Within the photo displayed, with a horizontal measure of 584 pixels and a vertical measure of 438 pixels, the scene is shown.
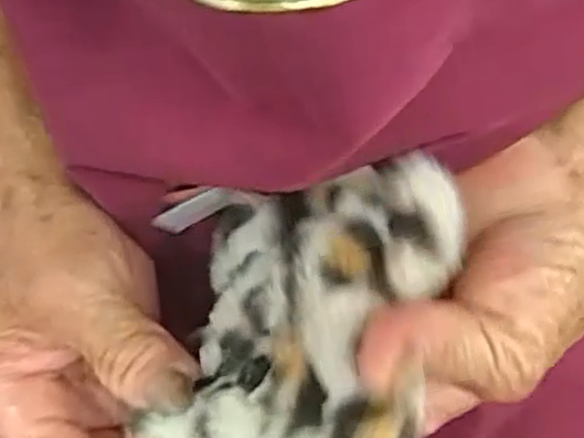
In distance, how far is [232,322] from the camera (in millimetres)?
239

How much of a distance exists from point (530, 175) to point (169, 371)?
4.86 inches

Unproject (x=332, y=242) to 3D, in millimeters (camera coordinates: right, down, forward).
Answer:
(12, 6, 219)

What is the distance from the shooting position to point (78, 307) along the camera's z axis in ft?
0.767

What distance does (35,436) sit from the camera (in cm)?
23.3

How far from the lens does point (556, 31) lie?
0.218m

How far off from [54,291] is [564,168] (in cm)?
15.7

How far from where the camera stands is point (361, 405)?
19.6 centimetres

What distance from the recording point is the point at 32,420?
9.23 inches

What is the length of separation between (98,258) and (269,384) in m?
0.069

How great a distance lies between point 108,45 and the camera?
19.5cm

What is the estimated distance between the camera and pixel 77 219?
9.86 inches

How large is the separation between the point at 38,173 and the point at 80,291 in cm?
5.2

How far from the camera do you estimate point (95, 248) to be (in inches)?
9.60

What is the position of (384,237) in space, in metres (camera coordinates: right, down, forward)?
(0.026, 0.005, 0.218)

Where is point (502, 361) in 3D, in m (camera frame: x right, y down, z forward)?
(0.059, 0.040, 0.217)

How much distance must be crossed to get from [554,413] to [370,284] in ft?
0.533
